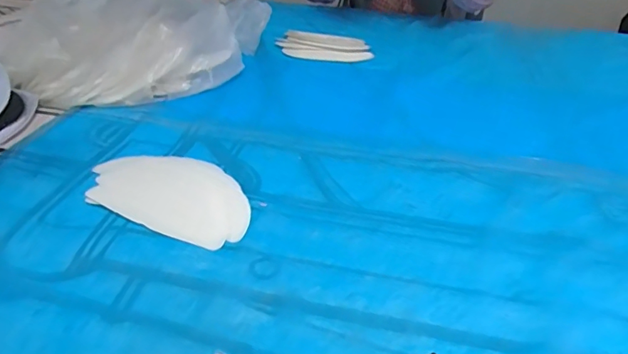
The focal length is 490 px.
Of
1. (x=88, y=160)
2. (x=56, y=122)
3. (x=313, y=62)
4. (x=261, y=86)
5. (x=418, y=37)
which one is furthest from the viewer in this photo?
(x=418, y=37)

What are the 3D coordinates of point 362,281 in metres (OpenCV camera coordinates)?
(0.046, 0.100, 0.465)

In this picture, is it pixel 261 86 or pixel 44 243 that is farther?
pixel 261 86

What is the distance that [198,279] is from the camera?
45.1cm

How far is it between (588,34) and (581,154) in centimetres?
69.3

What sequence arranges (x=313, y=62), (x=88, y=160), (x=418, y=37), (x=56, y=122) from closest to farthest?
(x=88, y=160) → (x=56, y=122) → (x=313, y=62) → (x=418, y=37)

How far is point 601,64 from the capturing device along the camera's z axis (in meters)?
0.996

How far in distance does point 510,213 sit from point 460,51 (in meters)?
0.533

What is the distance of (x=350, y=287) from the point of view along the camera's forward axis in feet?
1.499

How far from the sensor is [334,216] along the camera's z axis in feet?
1.802

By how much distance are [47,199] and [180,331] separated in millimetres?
260

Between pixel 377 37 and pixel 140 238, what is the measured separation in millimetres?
734

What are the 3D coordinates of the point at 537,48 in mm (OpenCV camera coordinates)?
(483, -278, 1052)

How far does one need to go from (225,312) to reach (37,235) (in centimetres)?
23.6

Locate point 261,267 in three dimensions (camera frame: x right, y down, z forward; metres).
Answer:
(-0.051, 0.087, 0.468)

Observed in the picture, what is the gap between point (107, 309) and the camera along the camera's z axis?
42.8 centimetres

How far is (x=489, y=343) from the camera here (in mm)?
407

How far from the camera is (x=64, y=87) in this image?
747mm

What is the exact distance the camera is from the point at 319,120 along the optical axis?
744 mm

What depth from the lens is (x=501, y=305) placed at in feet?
1.446

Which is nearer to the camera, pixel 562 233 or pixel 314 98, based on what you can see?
pixel 562 233

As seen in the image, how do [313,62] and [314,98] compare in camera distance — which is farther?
[313,62]

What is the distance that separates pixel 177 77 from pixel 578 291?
62.0 centimetres
